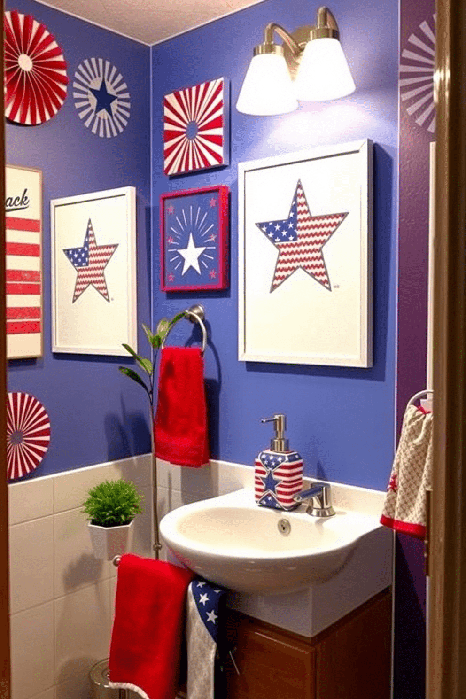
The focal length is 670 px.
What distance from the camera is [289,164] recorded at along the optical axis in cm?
192

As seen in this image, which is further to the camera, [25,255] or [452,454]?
[25,255]

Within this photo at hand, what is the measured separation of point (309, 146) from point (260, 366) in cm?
66

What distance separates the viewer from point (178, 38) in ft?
7.33

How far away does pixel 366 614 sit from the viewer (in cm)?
168

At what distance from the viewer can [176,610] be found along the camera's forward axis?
1.64 m

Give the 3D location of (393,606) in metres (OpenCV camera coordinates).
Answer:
(0.43, 0.68, 1.77)

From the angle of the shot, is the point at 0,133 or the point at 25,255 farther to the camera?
the point at 25,255

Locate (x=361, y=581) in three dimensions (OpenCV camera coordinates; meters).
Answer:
(0.32, 0.58, 1.66)

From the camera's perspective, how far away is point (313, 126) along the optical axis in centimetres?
190

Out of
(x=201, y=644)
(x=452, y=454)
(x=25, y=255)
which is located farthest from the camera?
(x=25, y=255)

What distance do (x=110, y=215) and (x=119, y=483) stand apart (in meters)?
0.88

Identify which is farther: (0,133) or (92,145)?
(92,145)

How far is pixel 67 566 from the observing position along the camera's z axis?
6.93 ft

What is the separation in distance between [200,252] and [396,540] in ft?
3.51

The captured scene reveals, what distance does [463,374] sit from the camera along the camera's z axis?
1.86 feet

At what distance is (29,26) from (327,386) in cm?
137

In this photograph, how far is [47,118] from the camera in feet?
6.71

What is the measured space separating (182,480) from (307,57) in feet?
4.50

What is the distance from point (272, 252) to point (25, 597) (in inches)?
49.8

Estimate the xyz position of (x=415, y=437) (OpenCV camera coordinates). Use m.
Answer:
(0.41, 0.20, 1.51)

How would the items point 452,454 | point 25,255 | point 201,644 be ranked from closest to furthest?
point 452,454 < point 201,644 < point 25,255

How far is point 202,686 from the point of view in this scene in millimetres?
1589
